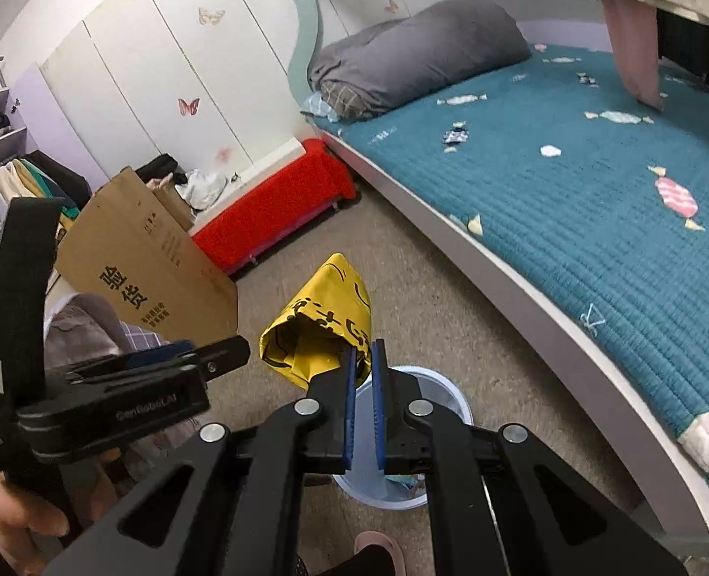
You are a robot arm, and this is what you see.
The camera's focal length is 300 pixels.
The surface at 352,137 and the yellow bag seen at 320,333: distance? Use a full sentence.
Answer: The real-world distance between the surface at 352,137 and the yellow bag seen at 320,333 is approximately 0.950 m.
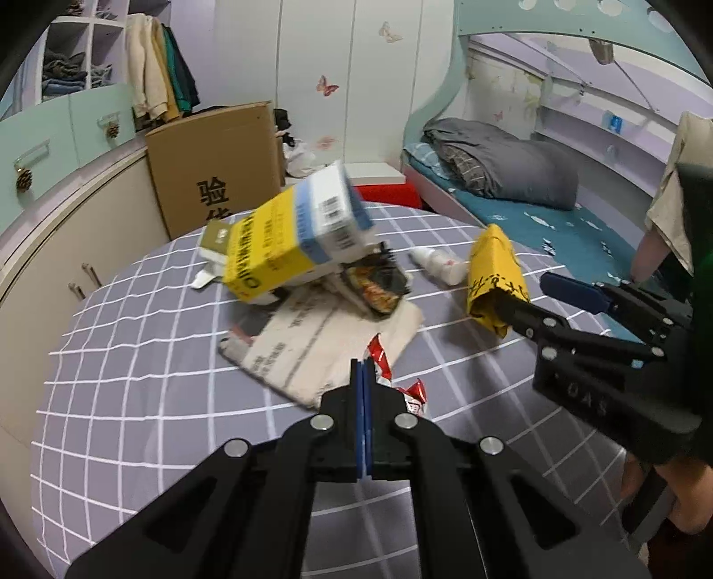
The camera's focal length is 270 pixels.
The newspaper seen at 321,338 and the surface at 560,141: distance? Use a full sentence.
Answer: The real-world distance between the newspaper seen at 321,338 and the surface at 560,141 is approximately 2.261 m.
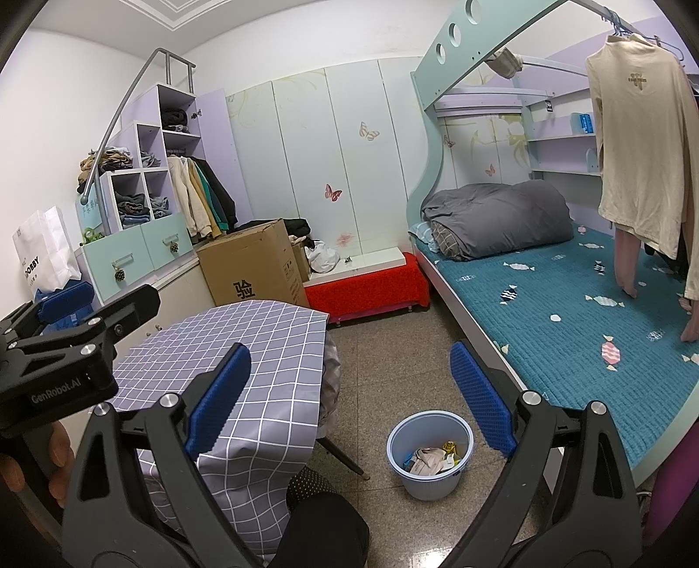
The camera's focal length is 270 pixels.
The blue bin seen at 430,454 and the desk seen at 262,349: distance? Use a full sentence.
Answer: The real-world distance between the blue bin seen at 430,454 and the desk seen at 262,349 is approximately 0.656 m.
